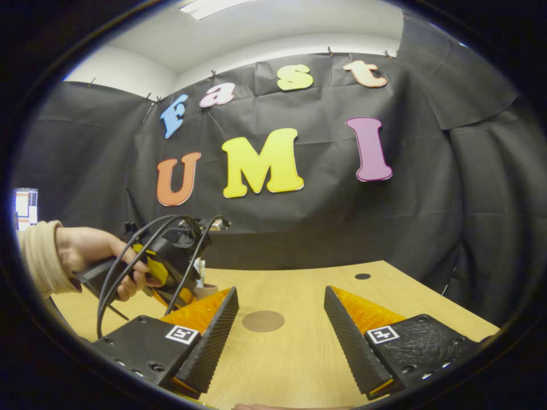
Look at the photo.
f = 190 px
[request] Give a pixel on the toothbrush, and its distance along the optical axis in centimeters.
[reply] I can't find the toothbrush in this picture.
[request] Out of point (148, 203) and point (415, 124), which is closer in?
[reply] point (415, 124)
[request] Point (395, 142) vs point (149, 210): is the first one farther from the camera? Yes or no?
[reply] no
[request] what depth is the coaster at
[reply] 34 cm
